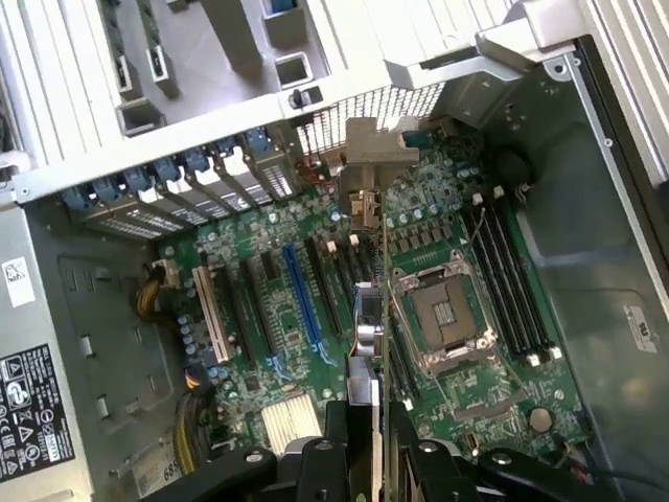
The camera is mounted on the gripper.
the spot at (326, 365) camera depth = 14 inches
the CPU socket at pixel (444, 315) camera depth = 14 inches
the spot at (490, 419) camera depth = 14 inches
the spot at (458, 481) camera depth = 3 inches
